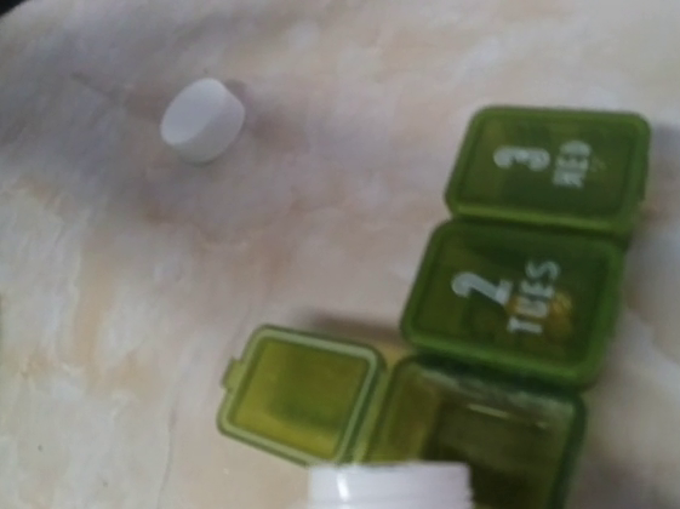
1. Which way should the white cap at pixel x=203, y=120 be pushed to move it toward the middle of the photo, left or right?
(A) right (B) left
(A) right
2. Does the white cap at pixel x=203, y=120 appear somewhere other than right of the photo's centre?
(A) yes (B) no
(A) yes
